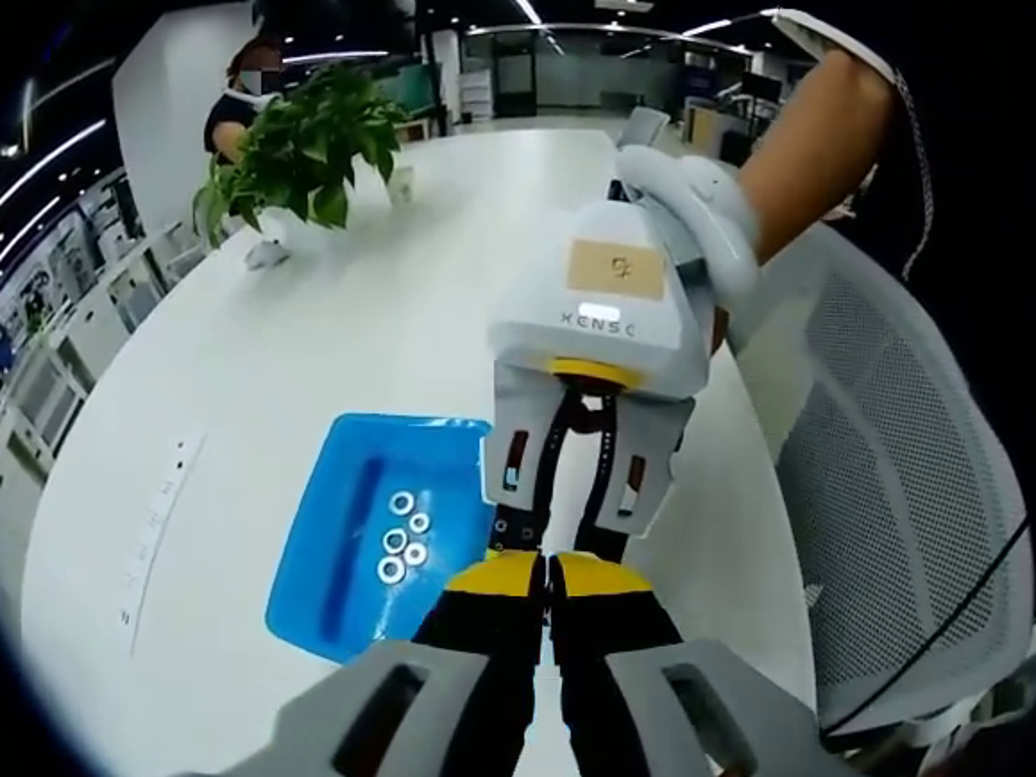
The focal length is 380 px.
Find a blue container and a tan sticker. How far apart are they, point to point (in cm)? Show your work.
Blue container: at (331, 606), depth ≈ 19.2 cm
Tan sticker: at (614, 269), depth ≈ 9.1 cm
Difference in the image plane ≈ 24.0 cm
Depth difference = 19.2 - 9.1 = 10.1 cm
Straight-line distance = √(difference in the image plane² + depth difference²) = √(24.0² + 10.1²) = 26.0 cm
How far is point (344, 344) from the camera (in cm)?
38.5
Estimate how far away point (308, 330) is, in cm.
41.0
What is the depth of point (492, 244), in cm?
53.4
